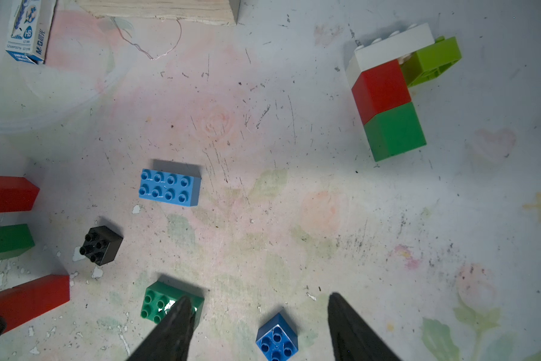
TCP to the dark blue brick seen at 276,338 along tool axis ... 6 centimeters.
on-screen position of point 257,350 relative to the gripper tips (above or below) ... Below.
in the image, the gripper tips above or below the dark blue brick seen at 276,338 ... Above.
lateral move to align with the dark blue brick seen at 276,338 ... 2 centimeters right.
